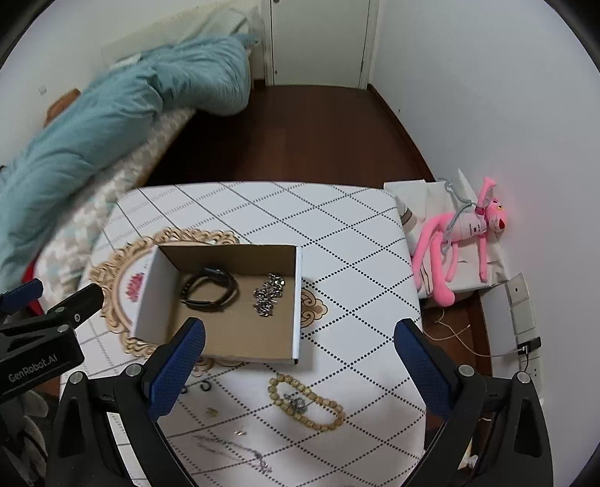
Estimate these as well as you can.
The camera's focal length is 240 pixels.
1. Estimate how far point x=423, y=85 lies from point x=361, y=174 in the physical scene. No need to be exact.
Approx. 64 centimeters
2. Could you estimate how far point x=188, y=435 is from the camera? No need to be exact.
Approx. 19 centimeters
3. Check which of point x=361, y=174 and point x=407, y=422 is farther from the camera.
Point x=361, y=174
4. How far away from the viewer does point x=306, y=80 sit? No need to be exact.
Approx. 176 centimeters
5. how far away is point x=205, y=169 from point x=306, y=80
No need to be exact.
Approx. 140 centimeters
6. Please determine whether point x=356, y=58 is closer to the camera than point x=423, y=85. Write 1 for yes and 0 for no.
0
